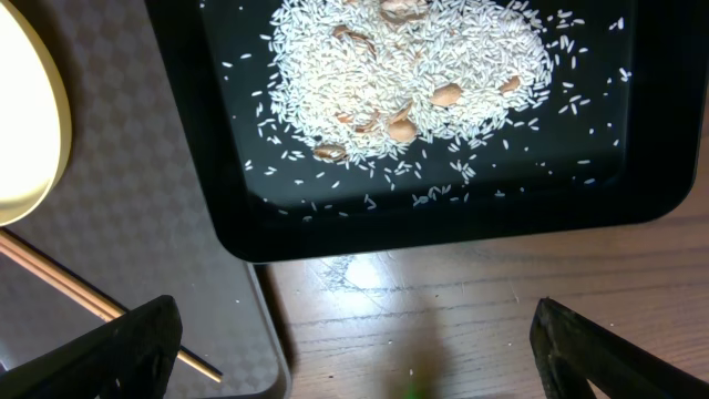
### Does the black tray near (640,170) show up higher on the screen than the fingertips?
Yes

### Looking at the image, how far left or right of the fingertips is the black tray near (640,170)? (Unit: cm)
Right 17.4 cm

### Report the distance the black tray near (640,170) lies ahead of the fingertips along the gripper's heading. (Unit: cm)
Approximately 13.2 cm

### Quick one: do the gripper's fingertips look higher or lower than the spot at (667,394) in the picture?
Higher

